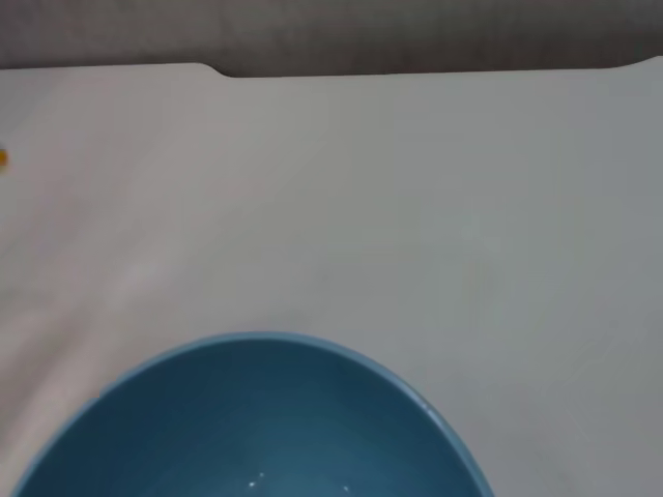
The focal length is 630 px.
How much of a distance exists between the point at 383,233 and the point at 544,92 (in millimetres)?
158

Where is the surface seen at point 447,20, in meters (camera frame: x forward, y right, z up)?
(0.487, 0.083, 0.177)

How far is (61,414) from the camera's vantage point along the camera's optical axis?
1.160ft

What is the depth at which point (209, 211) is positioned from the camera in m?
0.435

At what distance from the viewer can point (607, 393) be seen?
11.61 inches

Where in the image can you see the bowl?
(250, 425)

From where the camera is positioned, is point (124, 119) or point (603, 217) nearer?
point (603, 217)

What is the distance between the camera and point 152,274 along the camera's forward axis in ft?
1.335

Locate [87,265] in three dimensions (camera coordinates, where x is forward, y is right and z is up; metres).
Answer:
(0.426, -0.169, -0.011)

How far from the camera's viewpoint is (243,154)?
0.467m

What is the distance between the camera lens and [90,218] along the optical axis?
0.457 m

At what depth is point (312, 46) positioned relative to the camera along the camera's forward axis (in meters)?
0.540

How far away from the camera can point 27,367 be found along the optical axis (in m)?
0.379

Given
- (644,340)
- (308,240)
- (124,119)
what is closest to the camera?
(644,340)

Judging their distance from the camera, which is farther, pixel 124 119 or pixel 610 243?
pixel 124 119

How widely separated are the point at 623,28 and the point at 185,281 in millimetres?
354

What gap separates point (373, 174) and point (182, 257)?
0.138 meters

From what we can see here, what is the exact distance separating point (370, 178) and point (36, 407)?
0.245 meters
